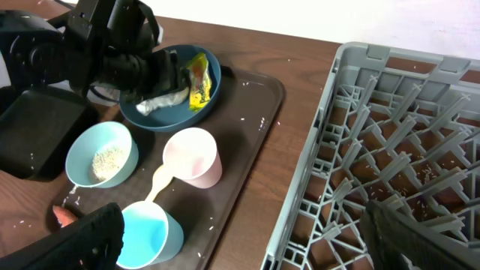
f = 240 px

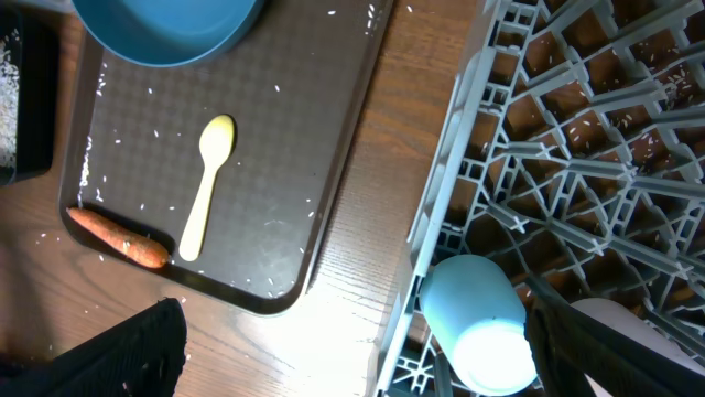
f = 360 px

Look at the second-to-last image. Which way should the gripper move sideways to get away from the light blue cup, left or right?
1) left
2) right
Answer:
2
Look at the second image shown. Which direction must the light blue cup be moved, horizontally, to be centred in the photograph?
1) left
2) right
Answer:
1
